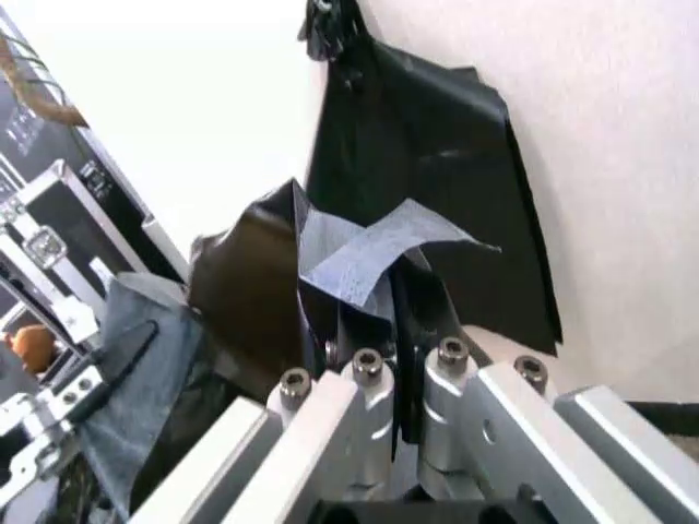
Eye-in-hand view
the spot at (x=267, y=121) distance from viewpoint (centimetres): 54
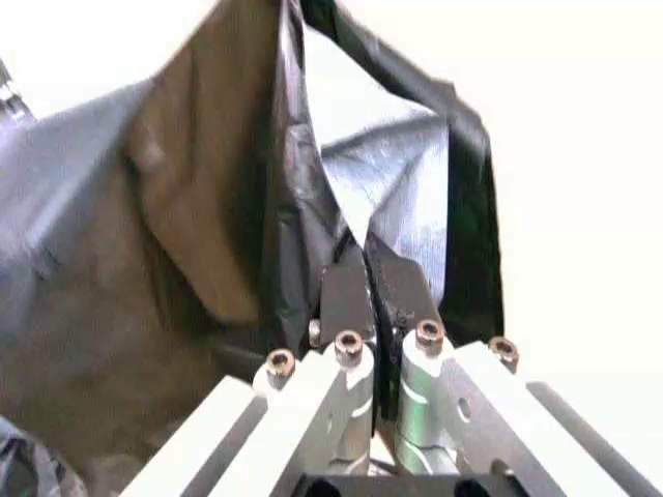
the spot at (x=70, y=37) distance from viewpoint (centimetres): 50
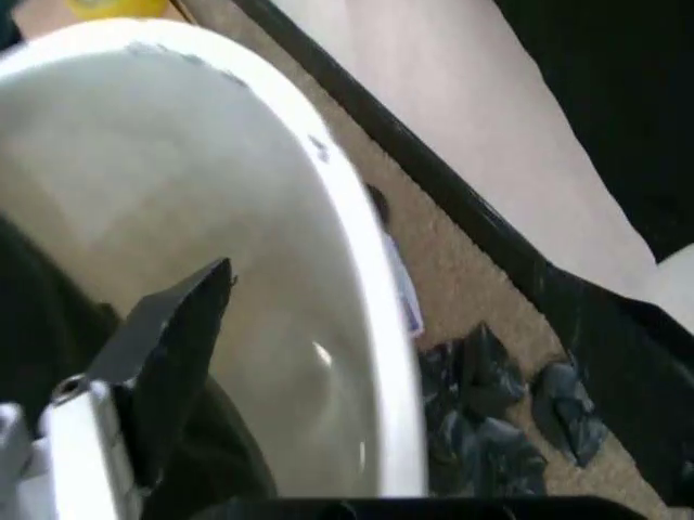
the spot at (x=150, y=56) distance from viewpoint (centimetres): 14
